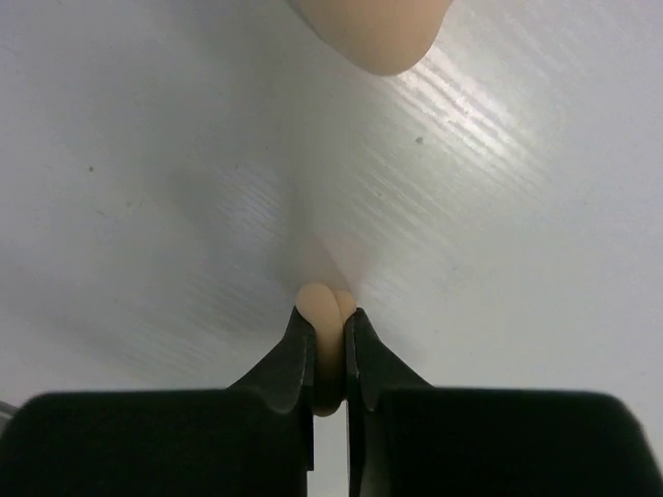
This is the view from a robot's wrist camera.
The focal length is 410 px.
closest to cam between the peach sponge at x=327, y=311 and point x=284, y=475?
point x=284, y=475

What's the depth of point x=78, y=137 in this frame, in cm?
12.5 centimeters

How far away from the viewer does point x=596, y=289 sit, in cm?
15.5 centimeters

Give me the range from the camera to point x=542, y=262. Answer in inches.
5.9 inches

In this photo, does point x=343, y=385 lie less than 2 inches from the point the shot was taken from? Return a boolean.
false

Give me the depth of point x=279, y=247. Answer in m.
0.145 meters

